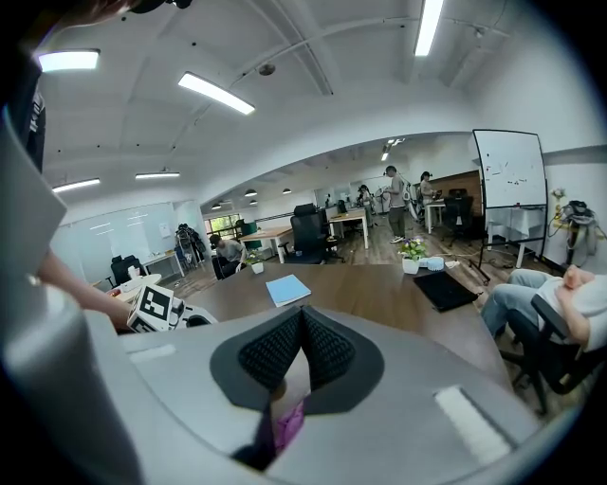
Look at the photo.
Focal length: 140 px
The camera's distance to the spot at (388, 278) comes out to 528 mm.
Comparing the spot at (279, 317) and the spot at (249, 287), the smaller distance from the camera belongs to the spot at (279, 317).
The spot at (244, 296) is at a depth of 618 mm.
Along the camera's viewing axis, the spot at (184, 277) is 3399 mm out.
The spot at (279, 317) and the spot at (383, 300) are 462 mm apart.
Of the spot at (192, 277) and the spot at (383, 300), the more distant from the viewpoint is the spot at (192, 277).
